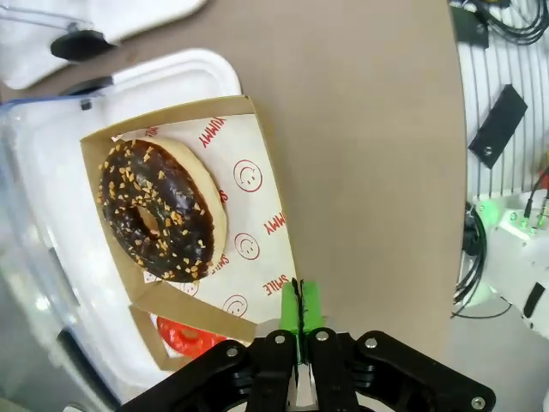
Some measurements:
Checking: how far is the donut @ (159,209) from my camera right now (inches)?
6 inches

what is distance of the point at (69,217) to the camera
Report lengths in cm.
35 centimeters

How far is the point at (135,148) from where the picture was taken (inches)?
6 inches

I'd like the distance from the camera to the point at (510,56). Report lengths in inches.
15 inches

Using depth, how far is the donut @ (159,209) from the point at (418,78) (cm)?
29 centimeters

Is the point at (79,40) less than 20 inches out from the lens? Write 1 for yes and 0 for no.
1

